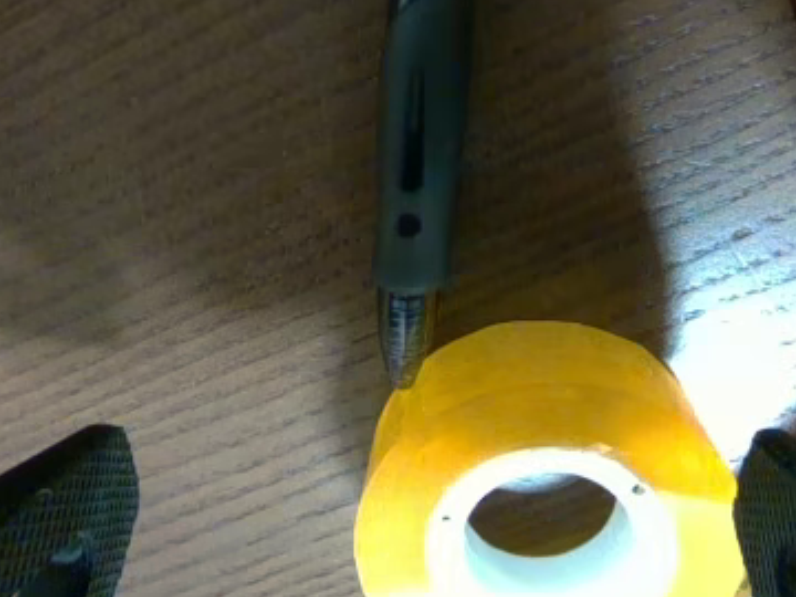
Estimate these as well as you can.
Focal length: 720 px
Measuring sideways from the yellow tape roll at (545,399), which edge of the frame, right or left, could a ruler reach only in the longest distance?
left
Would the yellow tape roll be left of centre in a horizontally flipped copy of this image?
yes
